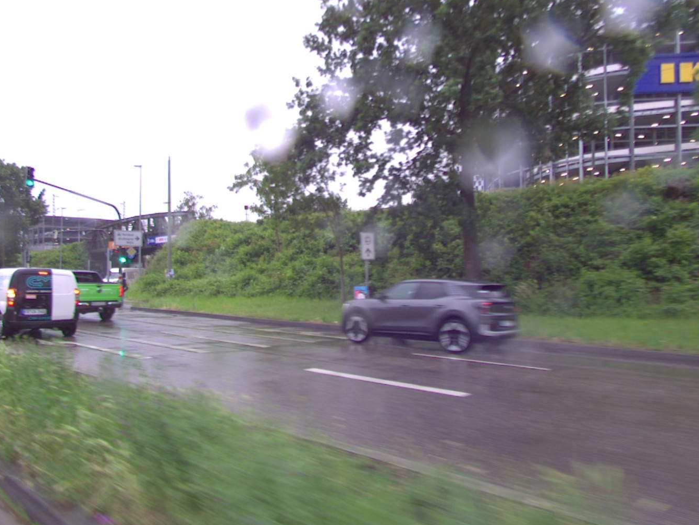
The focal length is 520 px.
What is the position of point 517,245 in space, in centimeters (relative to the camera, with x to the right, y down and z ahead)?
(800, -79, 2468)

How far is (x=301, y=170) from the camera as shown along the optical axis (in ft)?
62.2

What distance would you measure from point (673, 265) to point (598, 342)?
32.8ft

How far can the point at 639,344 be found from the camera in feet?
36.1

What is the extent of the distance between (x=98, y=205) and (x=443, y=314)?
74.2ft

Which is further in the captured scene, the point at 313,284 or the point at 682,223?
the point at 313,284

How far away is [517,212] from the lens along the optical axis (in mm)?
28213

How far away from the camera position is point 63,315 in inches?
513

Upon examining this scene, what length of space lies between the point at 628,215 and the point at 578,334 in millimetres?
12714

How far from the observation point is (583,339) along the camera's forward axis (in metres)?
12.1

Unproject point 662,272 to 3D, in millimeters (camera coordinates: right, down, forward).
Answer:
(11268, 357, 18557)

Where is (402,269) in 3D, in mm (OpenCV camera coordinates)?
(2696, 342, 26182)

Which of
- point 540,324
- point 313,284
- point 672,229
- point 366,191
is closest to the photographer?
point 540,324

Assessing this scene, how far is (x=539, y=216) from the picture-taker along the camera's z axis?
25258 millimetres

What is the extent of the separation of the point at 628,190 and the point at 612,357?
16.9 metres

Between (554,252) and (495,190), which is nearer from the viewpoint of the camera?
(554,252)

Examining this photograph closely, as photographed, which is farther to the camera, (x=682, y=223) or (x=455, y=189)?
(x=682, y=223)

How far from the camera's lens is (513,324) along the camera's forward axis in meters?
10.2

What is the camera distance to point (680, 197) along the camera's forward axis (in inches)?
878

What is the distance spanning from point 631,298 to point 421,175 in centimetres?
850

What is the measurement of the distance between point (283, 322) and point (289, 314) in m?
2.83

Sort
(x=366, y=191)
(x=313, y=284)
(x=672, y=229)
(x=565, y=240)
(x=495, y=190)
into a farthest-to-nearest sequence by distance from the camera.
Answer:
(x=495, y=190) → (x=313, y=284) → (x=565, y=240) → (x=672, y=229) → (x=366, y=191)

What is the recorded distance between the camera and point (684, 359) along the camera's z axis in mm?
10241
